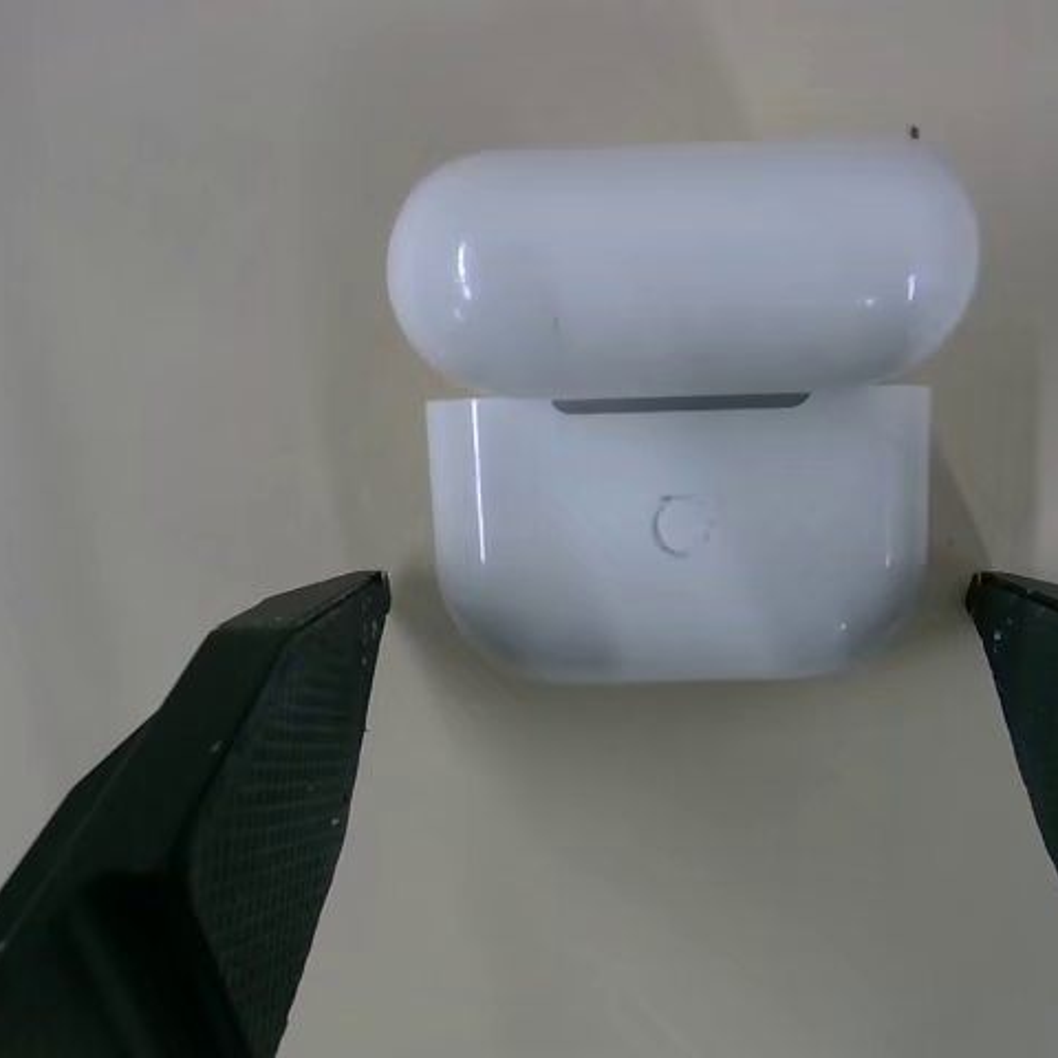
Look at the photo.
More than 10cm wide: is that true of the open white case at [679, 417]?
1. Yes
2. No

2

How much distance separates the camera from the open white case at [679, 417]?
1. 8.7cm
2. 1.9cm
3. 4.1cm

1

